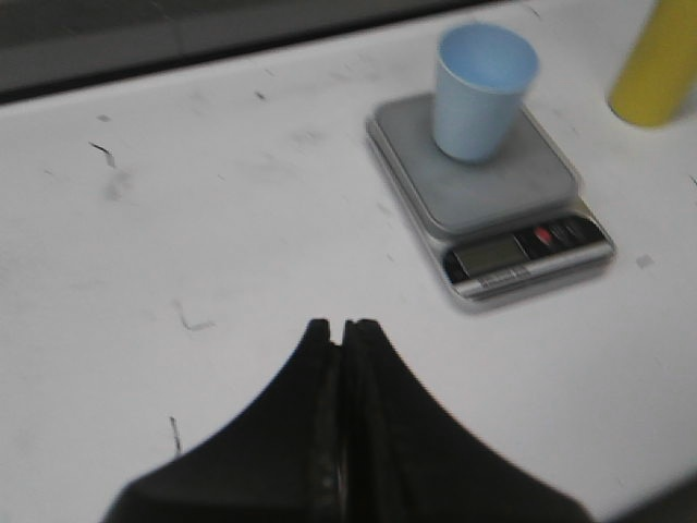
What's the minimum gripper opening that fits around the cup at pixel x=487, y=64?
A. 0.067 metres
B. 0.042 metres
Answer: A
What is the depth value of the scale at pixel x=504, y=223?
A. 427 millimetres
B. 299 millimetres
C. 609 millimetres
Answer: A
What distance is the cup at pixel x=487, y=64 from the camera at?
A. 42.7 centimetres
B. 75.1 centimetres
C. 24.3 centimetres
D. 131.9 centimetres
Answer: A
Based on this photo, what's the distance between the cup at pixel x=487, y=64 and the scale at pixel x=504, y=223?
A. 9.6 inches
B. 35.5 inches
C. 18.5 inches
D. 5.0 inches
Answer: D
